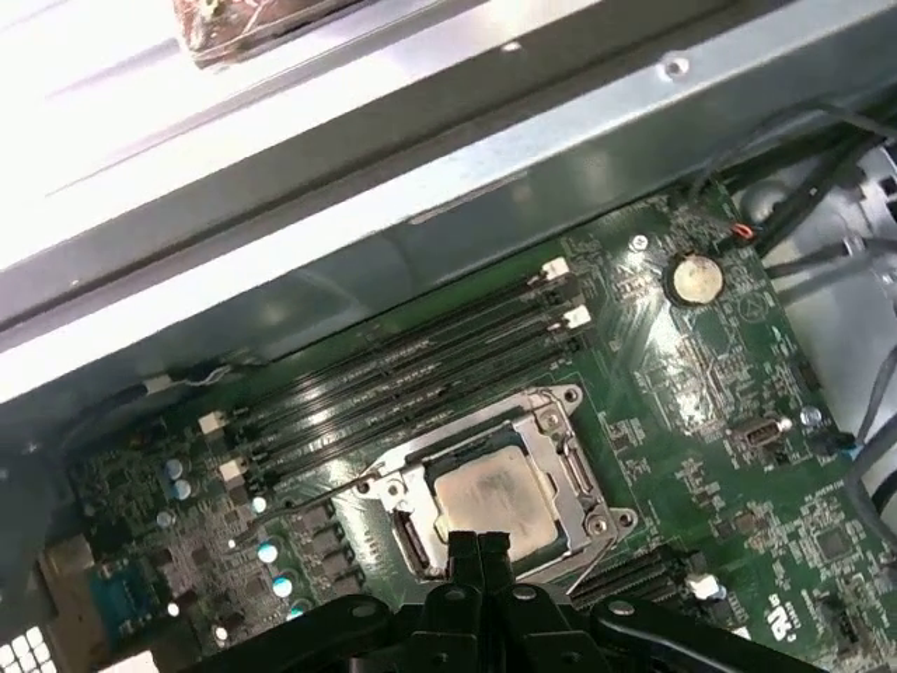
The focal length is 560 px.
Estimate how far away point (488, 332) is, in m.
0.229
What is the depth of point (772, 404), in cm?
22.9
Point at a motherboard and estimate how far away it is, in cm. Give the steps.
Location: (603, 398)
Endpoints: (163, 414), (837, 431)
Apparent span = sqrt((837 - 163)**2 + (431 - 414)**2) = 674 px
Physical span ~ 28.1 cm
Depth = focal length * physical span / apparent span = 560 * 28.1 / 674 = 23.3 cm
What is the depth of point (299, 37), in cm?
26.3
